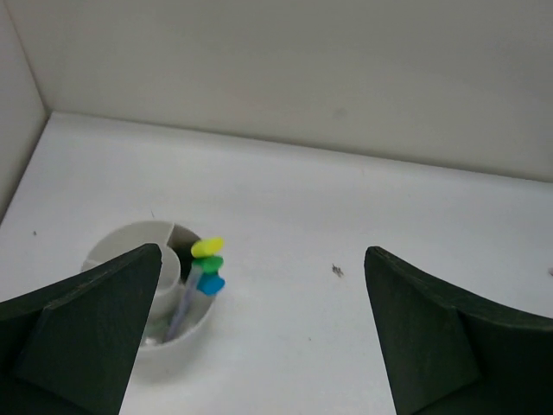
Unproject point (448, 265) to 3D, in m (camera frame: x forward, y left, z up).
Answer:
(0.587, -0.308, -0.093)

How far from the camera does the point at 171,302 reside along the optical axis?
352mm

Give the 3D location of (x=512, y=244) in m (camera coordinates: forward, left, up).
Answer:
(0.651, -0.468, -0.061)

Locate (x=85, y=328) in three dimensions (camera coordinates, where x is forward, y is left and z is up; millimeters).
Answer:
(92, 52, -32)

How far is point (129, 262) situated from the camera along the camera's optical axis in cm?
12.0

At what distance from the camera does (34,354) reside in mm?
73

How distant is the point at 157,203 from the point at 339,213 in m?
0.304

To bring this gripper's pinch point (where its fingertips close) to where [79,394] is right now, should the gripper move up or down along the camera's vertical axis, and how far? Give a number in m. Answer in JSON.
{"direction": "down", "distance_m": 0.032}

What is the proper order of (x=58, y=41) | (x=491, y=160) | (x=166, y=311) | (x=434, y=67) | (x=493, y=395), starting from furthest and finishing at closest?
(x=491, y=160) → (x=434, y=67) → (x=58, y=41) → (x=166, y=311) → (x=493, y=395)

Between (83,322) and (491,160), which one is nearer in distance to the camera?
(83,322)

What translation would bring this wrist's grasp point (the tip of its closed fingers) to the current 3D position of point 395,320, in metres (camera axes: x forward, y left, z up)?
(-0.038, -0.046, -0.019)

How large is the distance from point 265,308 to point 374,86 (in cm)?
39.7

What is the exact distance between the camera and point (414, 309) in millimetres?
96

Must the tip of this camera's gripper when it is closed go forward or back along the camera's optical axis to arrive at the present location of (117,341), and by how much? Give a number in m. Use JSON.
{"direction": "back", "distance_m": 0.039}

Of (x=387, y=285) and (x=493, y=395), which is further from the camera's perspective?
(x=387, y=285)

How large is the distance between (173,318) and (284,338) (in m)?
0.168

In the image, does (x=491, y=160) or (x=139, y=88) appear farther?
(x=491, y=160)

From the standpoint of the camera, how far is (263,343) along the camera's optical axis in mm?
447

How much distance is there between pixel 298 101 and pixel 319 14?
0.488 ft

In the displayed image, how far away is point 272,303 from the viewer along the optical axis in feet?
1.572

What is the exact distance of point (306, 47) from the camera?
0.495 meters

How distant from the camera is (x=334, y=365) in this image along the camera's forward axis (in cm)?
45.2

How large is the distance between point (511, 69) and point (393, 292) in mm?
608

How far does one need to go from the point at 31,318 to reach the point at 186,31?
0.486 metres

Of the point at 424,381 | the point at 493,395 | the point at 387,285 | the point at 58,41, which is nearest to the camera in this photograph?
the point at 493,395

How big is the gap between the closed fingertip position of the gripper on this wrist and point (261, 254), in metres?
0.371

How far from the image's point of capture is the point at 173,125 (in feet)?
2.008
